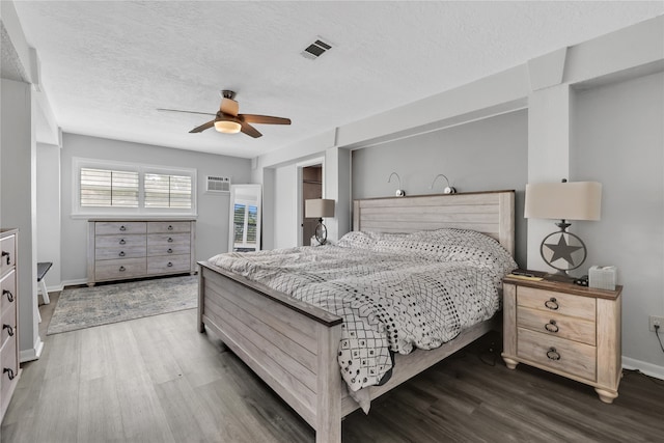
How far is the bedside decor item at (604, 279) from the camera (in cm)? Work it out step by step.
Edges: (588, 278), (617, 278)
Real size ≈ 18.9 cm
Size in pixels = 617 − 588 = 29 px
Focal length ≈ 310 px
Depth = focal length × real size ÷ size in pixels = 310 × 18.9 ÷ 29 = 202.0 cm
